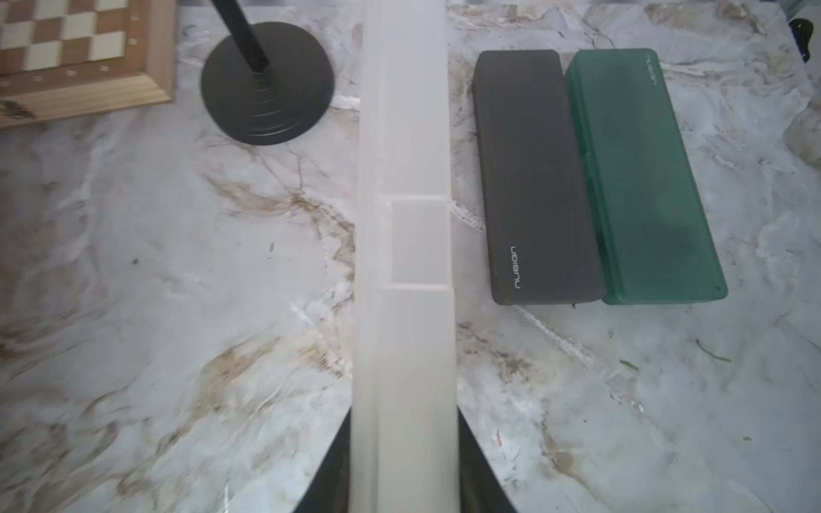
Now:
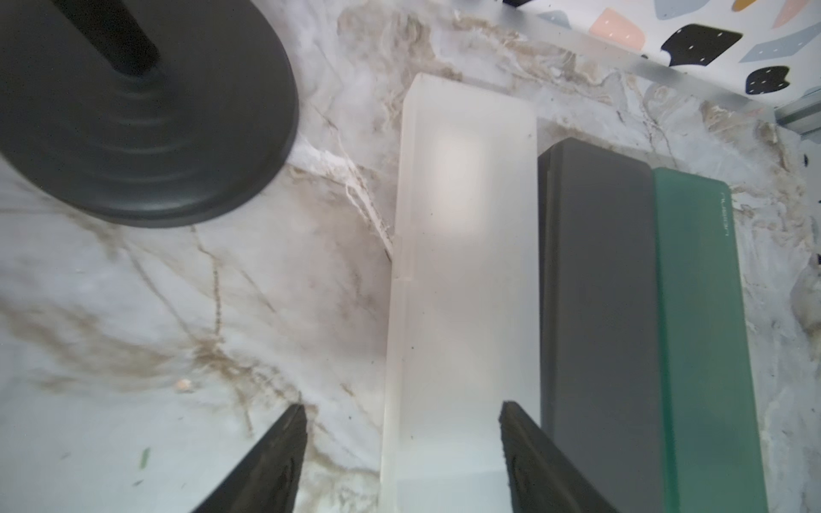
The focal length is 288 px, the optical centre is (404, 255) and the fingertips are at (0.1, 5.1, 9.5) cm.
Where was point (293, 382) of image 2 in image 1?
[340, 212]
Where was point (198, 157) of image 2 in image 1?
[286, 104]
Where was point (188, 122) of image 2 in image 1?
[281, 88]
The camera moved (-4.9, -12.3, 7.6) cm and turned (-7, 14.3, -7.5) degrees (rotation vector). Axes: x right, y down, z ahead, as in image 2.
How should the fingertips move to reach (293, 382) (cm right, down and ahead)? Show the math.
Same point in image 1: (340, 212)
Lens distortion: small
With the camera's turn undone = (340, 212) rotated by (7, -14.3, 7.5) degrees = (265, 155)
Shift in y = 155 − 382 = -227 px
Pixels from centre = 155 − 255 = -100 px
Depth = (focal length × move down − pixels from centre × move ahead) / shift = (288 × (-12.3) − (-100) × 7.6) / (-227) = (-3542.4 − (-760)) / (-227) = -2782.4 / (-227) = 12.3 cm
Right of the camera ≈ -4.7 cm
Down from the camera ≈ 5.0 cm
Offset = (right, down, depth) − fingertips = (-4.7, 5.0, 12.3) − (0.1, 5.1, 9.5) = (-4.8, -0.1, 2.8) cm
Between the fingers? no
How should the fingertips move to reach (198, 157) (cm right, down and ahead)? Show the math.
Same point in image 1: (286, 104)
Lens distortion: small, but non-square pixels can throw off triangulation
Depth ≈ 12.0 cm
Right of the camera ≈ -8.6 cm
Down from the camera ≈ -3.8 cm
Offset = (right, down, depth) − fingertips = (-8.6, -3.8, 12.0) − (0.1, 5.1, 9.5) = (-8.7, -8.9, 2.5) cm
Between the fingers? no
